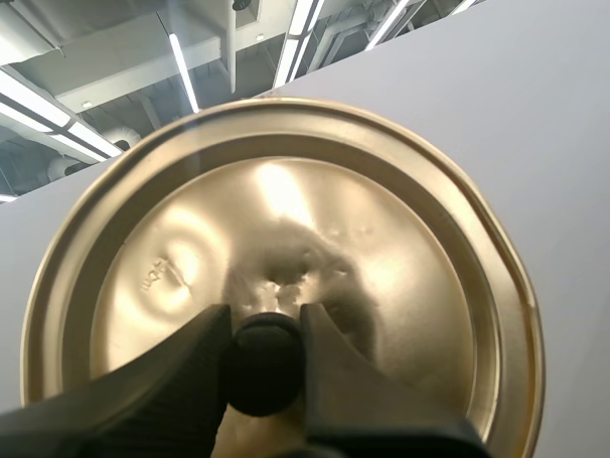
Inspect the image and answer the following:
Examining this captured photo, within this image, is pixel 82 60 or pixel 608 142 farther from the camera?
pixel 82 60

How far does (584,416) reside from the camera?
45.7 cm

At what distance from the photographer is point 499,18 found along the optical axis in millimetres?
437

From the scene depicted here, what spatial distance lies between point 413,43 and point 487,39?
88 mm

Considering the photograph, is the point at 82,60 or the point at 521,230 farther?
the point at 82,60

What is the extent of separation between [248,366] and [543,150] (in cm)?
45.2

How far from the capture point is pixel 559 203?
44.4cm

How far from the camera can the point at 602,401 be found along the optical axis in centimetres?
46.0

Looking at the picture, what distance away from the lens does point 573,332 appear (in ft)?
1.480

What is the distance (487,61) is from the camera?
0.432 metres

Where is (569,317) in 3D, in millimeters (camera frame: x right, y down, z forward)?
(307, 103, 450)

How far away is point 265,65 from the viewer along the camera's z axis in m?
2.967

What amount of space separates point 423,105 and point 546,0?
20.4 cm

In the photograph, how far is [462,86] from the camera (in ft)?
1.404

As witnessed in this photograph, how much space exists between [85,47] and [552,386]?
100.74 inches

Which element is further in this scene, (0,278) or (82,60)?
(82,60)

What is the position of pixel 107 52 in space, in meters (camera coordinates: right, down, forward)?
(-1.129, -1.007, 2.202)

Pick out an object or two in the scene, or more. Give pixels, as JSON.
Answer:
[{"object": "lid", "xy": [282, 235]}]
